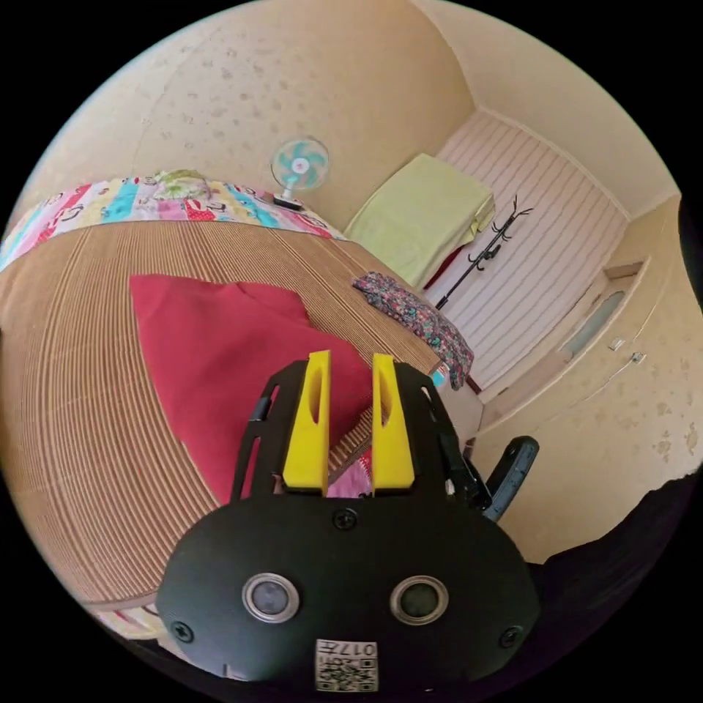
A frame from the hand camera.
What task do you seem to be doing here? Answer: I seem to be handling or folding a red piece of cloth on a bed.
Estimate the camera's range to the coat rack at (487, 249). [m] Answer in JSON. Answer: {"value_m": 1.76}
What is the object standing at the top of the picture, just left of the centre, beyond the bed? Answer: A small electric fan
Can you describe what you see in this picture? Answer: A black gripper with yellow fingertips is held over a bed with a brown striped mat, where a red cloth item and a floral one lie, with a fan and a coat rack beyond.
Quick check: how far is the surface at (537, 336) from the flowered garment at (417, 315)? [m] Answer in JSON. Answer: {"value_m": 2.32}
